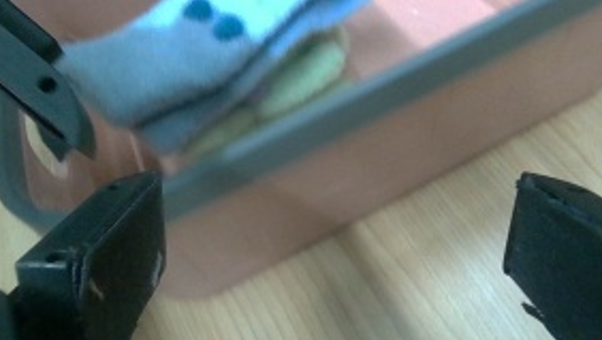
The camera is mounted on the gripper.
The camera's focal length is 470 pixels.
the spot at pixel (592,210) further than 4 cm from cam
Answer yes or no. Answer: Yes
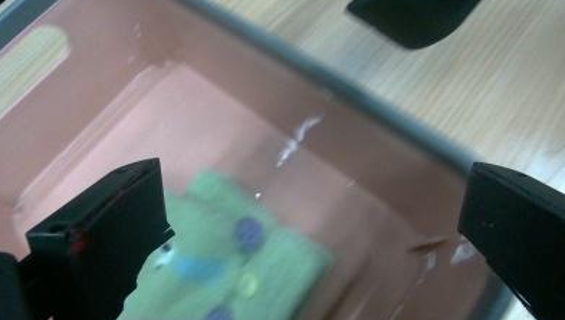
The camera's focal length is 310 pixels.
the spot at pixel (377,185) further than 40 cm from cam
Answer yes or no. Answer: No
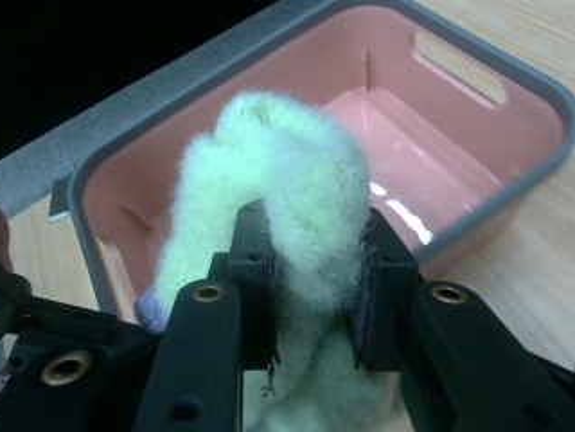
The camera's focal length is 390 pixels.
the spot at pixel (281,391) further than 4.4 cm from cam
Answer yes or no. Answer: Yes
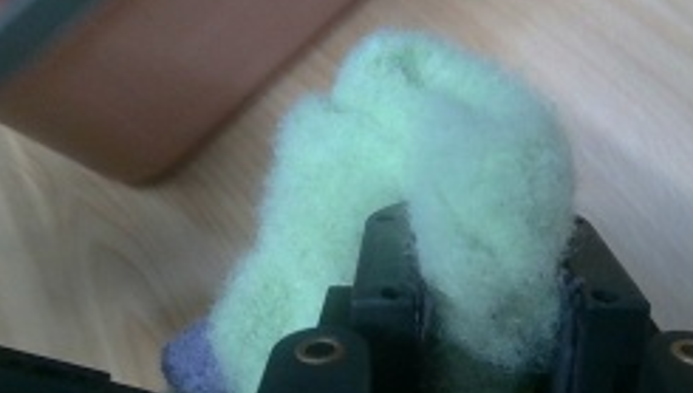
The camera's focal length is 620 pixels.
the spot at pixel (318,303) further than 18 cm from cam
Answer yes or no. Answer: No
